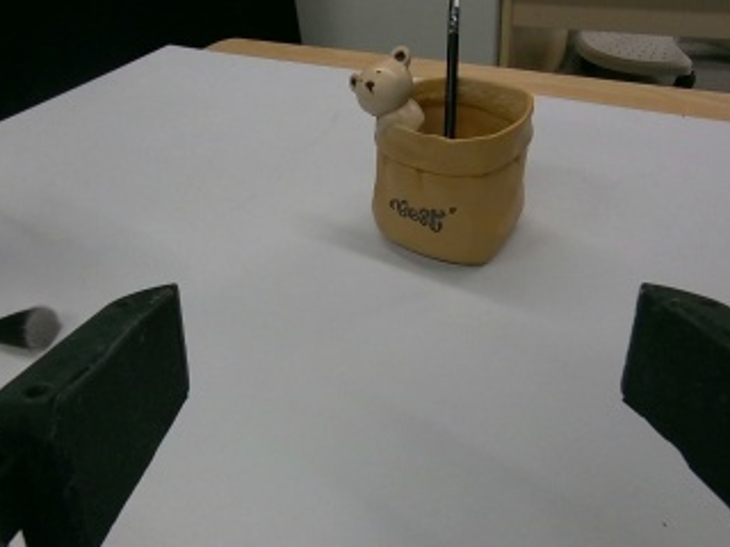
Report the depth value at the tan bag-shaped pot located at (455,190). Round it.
0.24 meters
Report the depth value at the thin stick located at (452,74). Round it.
0.26 meters
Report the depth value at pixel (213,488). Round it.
0.19 meters
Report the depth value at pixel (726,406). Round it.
0.08 meters
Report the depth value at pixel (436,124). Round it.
0.28 meters
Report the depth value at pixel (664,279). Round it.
0.25 meters
